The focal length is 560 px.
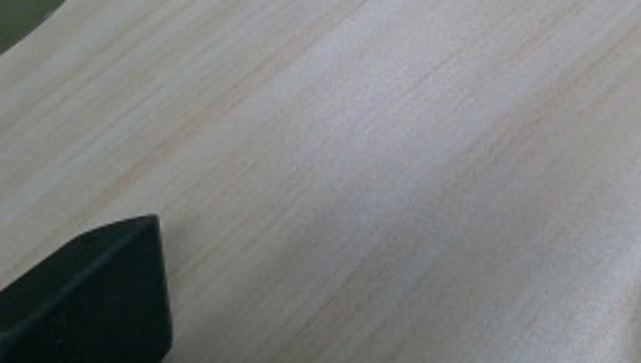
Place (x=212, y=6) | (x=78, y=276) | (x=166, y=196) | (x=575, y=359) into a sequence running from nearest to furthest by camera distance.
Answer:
(x=78, y=276) < (x=575, y=359) < (x=166, y=196) < (x=212, y=6)

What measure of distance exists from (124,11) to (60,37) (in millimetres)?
15

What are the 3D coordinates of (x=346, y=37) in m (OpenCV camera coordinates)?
(0.006, -0.033, 0.129)

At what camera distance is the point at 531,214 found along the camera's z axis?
10.3cm

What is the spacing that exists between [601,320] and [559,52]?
6.1cm

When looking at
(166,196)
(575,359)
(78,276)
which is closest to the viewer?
(78,276)

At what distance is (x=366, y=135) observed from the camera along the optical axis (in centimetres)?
11.6

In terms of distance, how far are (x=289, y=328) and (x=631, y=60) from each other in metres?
0.093

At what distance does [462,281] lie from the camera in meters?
0.099

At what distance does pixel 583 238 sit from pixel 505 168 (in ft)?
0.066

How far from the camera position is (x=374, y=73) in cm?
12.3

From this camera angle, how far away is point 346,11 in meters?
0.132

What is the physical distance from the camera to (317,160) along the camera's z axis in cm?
11.4

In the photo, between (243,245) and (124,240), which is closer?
(124,240)

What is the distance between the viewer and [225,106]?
0.403ft

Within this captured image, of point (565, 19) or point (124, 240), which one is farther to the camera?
point (565, 19)

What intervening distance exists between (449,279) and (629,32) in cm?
7.4

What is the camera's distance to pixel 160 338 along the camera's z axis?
3.44 inches

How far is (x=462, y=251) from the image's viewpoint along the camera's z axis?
0.333 ft

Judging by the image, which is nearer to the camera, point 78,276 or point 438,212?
point 78,276

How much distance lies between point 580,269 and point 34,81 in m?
0.121

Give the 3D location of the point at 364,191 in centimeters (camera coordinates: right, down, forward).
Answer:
(0.9, 0.2, 11.0)

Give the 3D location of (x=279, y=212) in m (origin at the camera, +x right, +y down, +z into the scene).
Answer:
(-0.008, 0.006, 0.110)
